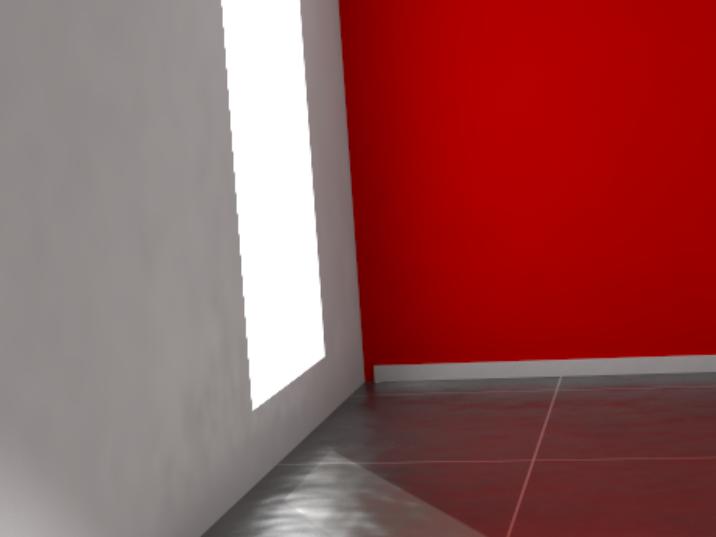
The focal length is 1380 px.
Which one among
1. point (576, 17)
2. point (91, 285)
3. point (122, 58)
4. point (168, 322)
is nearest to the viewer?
point (91, 285)

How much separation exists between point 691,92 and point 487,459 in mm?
2592

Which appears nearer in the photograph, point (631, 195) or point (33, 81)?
point (33, 81)

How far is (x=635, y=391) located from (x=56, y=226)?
3.96 meters

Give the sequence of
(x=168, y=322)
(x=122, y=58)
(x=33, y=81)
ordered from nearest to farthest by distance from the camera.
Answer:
1. (x=33, y=81)
2. (x=122, y=58)
3. (x=168, y=322)

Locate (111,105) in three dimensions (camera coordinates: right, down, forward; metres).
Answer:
(-0.78, -0.52, 4.33)

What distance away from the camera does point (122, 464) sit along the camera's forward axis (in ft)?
14.1

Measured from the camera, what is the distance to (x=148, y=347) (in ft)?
15.0

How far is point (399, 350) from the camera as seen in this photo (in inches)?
307

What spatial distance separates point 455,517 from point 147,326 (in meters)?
1.34

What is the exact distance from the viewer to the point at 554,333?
7.60 m

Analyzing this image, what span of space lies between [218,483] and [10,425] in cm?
173

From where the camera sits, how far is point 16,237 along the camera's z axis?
364cm

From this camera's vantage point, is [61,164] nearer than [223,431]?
Yes

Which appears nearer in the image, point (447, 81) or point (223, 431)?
point (223, 431)

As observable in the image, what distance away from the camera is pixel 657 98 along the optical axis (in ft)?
24.1

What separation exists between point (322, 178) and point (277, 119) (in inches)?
16.5

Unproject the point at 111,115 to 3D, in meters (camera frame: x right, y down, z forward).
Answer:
(-0.78, -0.48, 4.33)

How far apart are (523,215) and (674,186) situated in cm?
82

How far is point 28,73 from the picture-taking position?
376cm

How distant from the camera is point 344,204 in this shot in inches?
298

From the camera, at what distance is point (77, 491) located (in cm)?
395

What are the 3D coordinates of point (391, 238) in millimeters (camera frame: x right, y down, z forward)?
(186, -167, 7730)
